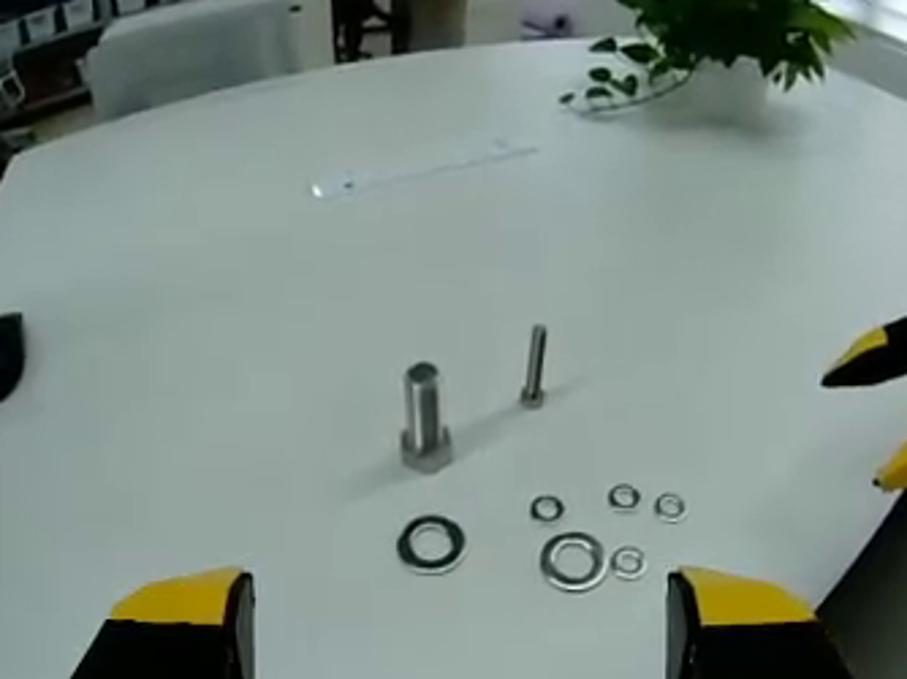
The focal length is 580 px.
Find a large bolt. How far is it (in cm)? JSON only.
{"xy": [422, 419], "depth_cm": 31.2}
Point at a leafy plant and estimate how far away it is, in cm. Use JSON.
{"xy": [720, 6], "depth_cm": 73.2}
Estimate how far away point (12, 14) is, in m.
2.96
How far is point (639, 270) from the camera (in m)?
0.50
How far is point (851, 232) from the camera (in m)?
0.57
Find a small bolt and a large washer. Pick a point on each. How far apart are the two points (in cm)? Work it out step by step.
Small bolt: at (533, 368), depth ≈ 36.4 cm
Large washer: at (427, 539), depth ≈ 29.7 cm
Difference across the image ≈ 11.1 cm
Depth difference = 36.4 − 29.7 = 6.7 cm
Total distance = √(difference across the image² + depth difference²) = √(11.1² + 6.7²) = 13.0 cm
